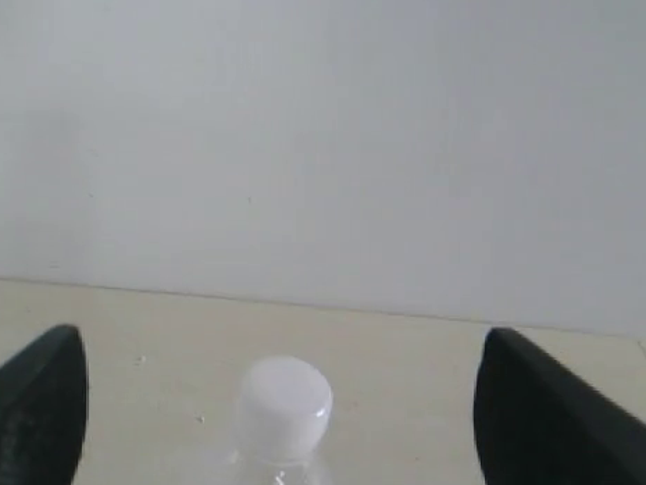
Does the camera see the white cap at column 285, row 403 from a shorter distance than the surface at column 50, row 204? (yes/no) Yes
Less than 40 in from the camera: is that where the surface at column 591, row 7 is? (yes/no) Yes
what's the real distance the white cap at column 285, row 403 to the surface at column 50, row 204 14.8 in
